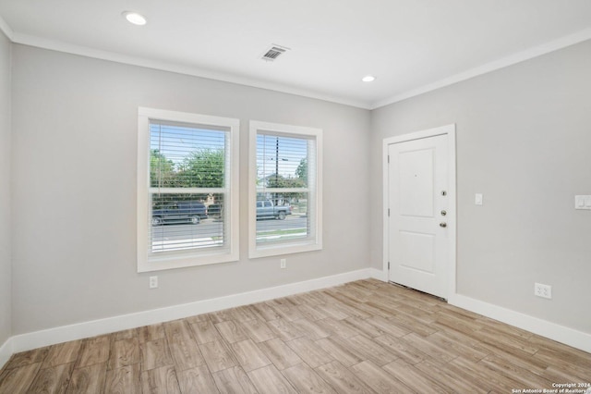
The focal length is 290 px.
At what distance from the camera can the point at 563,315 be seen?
2.58m

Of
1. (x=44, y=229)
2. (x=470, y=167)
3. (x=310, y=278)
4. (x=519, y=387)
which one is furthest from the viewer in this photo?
(x=310, y=278)

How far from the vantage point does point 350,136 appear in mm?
4352

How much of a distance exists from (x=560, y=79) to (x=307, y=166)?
2711 millimetres

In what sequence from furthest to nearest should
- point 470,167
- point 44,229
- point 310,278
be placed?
point 310,278, point 470,167, point 44,229

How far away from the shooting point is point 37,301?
2.53 meters

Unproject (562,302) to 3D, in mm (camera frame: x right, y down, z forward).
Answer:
(2365, 936, 2590)

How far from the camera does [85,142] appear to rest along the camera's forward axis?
2.70 m

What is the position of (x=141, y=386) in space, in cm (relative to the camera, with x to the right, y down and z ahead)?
(-107, 131, 203)

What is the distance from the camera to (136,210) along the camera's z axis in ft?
9.49

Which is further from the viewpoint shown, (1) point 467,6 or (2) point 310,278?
(2) point 310,278

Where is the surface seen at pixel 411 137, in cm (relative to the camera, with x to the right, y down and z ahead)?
(155, -79, 390)

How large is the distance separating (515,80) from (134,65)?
378 centimetres

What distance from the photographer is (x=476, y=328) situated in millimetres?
2850

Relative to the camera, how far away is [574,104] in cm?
253

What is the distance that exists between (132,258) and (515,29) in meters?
4.00

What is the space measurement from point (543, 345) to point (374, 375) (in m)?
1.62

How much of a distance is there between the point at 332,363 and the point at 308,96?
313cm

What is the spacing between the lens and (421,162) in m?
3.80

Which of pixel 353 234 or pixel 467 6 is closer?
pixel 467 6

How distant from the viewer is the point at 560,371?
2.16 m

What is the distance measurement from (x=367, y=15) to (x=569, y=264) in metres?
2.73

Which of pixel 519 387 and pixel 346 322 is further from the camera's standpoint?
pixel 346 322
